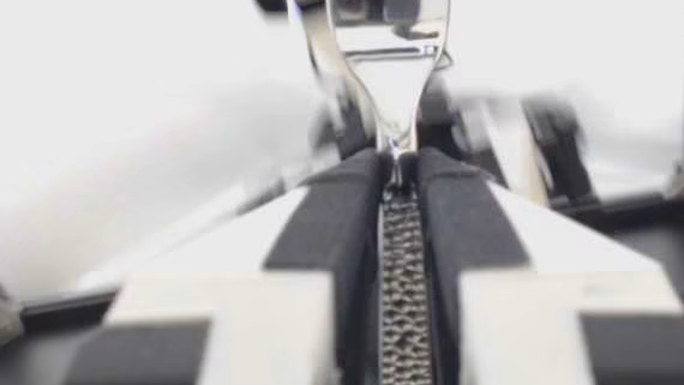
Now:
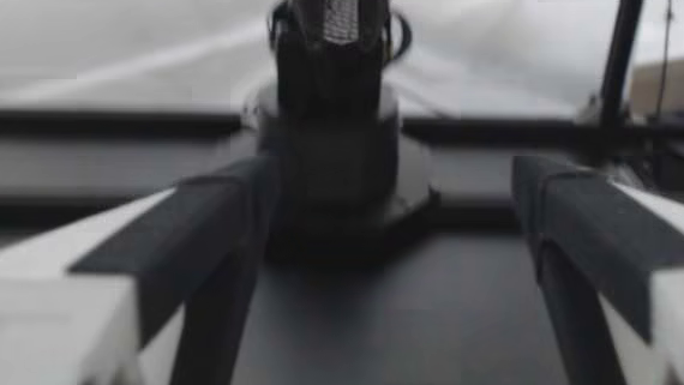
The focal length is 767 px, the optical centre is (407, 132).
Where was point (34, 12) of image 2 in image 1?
[98, 193]
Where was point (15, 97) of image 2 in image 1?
[96, 279]
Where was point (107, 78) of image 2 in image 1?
[180, 238]
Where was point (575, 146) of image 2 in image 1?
[671, 224]
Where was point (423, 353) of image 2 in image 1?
out of view
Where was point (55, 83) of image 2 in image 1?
[132, 254]
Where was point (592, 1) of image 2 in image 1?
[656, 62]
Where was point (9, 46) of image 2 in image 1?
[81, 230]
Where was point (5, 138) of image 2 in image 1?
[93, 332]
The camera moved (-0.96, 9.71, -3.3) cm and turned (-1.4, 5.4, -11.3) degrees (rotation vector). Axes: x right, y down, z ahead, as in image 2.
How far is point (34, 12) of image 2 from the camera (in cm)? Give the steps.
In image 1: (98, 193)
Lens distortion: small
Corrected for the turn = (98, 193) rotated by (1.4, -5.4, 11.3) degrees = (7, 105)
Parallax in y = 105 - 12 = 93 px
Pixels from centre = 105 - 132 = -27 px
Depth = (focal length · move down - pixels from centre · move ahead) / parallax = (767 · 9.71 - (-27) · (-3.3)) / 93 = (7447.57 - 89.1) / 93 = 7358.47 / 93 = 79.1 cm
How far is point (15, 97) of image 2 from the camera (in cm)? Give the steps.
In image 1: (96, 279)
Lens distortion: small
Corrected for the turn = (96, 279) rotated by (1.4, -5.4, 11.3) degrees = (-12, 192)
Parallax in y = 192 - 97 = 95 px
Pixels from centre = 192 - 132 = 60 px
Depth = (focal length · move down - pixels from centre · move ahead) / parallax = (767 · 9.71 - 60 · (-3.3)) / 95 = (7447.57 - (-198)) / 95 = 7645.57 / 95 = 80.5 cm
